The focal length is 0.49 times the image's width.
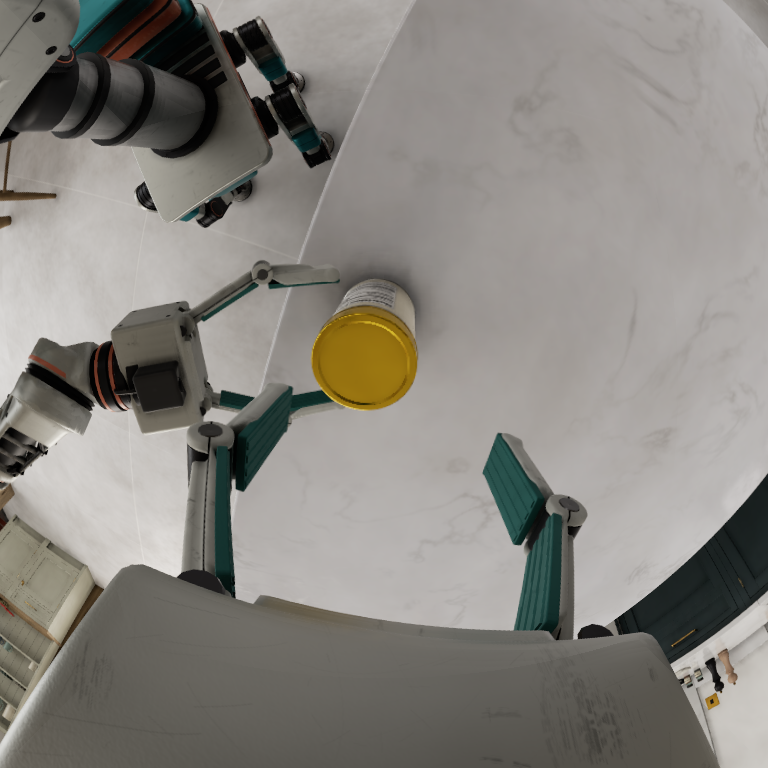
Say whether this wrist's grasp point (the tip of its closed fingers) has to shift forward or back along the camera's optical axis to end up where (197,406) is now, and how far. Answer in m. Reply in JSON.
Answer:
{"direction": "forward", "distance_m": 0.113}

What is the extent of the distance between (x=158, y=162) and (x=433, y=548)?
957 millimetres

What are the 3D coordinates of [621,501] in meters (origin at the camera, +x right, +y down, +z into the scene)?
(0.383, 0.190, 0.500)

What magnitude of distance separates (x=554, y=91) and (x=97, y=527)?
11.533 feet

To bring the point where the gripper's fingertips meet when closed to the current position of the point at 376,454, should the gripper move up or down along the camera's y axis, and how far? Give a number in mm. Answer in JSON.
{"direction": "down", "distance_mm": 64}

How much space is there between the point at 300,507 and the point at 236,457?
0.44 meters

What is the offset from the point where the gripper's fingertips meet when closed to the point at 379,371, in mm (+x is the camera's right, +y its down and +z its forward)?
(-7, -37, 110)

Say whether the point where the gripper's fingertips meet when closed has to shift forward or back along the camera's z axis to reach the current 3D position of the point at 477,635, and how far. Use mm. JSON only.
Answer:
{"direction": "back", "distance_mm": 117}

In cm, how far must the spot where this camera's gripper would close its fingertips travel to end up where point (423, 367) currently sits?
25.5

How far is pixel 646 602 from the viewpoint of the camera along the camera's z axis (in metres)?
1.47

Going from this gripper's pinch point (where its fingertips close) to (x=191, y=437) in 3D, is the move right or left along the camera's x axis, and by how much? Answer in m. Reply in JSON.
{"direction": "left", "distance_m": 0.066}

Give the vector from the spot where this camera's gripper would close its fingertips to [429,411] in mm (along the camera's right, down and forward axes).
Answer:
(51, 5, 273)

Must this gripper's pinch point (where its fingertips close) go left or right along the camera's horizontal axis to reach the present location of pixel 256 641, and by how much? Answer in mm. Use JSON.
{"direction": "left", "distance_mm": 20}

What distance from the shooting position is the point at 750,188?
0.865 ft

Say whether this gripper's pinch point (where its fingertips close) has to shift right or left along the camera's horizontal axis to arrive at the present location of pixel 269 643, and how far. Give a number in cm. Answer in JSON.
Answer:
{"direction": "left", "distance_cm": 1.8}

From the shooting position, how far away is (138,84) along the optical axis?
362 millimetres

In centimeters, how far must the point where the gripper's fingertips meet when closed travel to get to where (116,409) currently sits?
24.8

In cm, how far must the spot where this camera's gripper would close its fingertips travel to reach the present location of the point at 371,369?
11.7

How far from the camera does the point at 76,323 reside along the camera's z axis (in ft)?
4.70

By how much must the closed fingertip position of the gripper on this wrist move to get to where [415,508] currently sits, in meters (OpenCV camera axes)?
(0.042, 0.153, 0.351)
